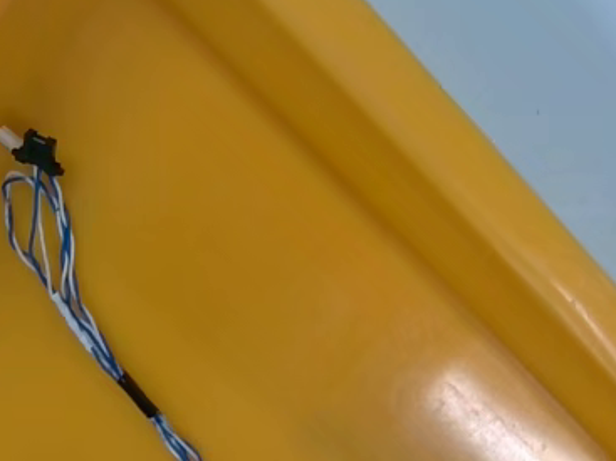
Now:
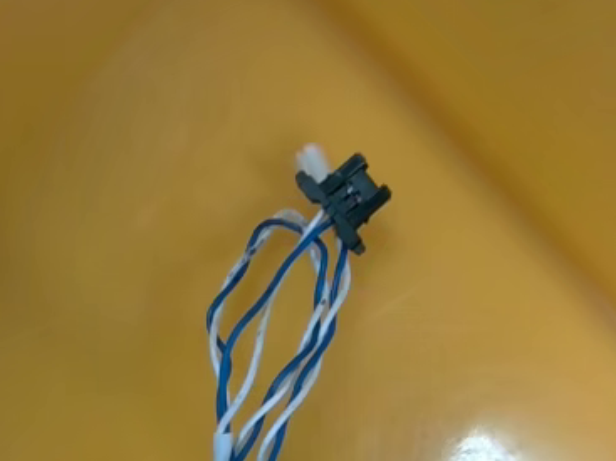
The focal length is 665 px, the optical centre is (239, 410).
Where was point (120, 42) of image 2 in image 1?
[66, 39]
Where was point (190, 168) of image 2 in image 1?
[108, 112]
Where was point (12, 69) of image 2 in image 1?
[6, 55]
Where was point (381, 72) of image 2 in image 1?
[215, 56]
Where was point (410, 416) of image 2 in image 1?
[241, 259]
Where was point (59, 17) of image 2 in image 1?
[31, 25]
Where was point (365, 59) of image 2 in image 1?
[205, 48]
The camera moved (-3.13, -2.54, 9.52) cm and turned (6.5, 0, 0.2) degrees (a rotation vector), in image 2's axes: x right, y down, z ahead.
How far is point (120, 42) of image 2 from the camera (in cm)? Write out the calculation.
Match in image 1: (66, 39)
Lens distortion: small
With the camera's turn undone = (66, 39) rotated by (-6.5, 0, -0.2) degrees = (74, 133)
Shift in y = 133 - 42 = 91 px
Pixels from centre = 133 - 410 = -277 px
Depth = (focal length · move down - pixels from centre · move ahead) / shift = (665 · (-2.54) - (-277) · 9.52) / 91 = (-1689.1 - (-2637.04)) / 91 = 947.94 / 91 = 10.4 cm
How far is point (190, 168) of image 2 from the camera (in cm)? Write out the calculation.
Match in image 1: (108, 112)
Lens distortion: small
With the camera's turn undone = (108, 112) rotated by (-6.5, 0, -0.2) degrees = (113, 199)
Shift in x = 113 - 190 = -77 px
Pixels from centre = 113 - 239 = -126 px
Depth = (focal length · move right - pixels from centre · move ahead) / shift = (665 · (-3.13) - (-126) · 9.52) / (-77) = (-2081.45 - (-1199.52)) / (-77) = -881.93 / (-77) = 11.5 cm
